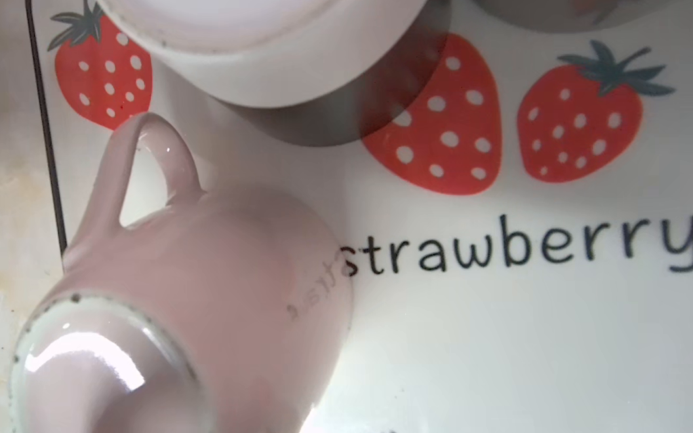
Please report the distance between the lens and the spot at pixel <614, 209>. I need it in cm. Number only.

17

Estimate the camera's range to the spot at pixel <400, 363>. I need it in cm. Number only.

18

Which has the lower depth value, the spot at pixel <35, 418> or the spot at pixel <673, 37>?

spot at pixel <35, 418>

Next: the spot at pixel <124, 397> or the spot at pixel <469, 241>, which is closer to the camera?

spot at pixel <124, 397>

